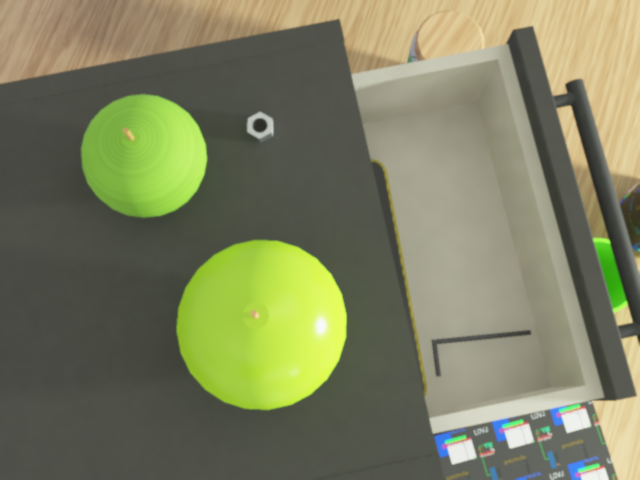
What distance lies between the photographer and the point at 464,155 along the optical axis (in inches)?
20.25

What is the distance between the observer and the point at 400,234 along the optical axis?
50.4 cm

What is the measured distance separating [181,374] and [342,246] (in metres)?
0.104

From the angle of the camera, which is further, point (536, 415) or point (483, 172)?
point (536, 415)

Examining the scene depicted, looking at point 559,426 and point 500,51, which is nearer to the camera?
point 500,51

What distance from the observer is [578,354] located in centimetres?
42.3

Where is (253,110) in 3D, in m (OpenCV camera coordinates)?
(-0.036, -0.069, 0.421)

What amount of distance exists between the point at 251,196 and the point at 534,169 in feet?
0.528

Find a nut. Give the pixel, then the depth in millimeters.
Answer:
[256, 120], 415 millimeters

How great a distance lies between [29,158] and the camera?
0.416 metres

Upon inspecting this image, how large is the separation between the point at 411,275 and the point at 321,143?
12.4 cm

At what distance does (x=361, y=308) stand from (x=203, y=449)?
0.342 feet

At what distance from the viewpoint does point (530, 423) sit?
0.759m

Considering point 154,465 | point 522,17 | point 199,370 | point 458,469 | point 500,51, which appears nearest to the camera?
point 199,370

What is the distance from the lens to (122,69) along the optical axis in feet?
1.395

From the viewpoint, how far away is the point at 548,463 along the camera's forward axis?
0.751m

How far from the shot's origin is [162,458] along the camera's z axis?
38.4cm

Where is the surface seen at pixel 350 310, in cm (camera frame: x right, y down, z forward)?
(1.5, 3.6, 39.8)
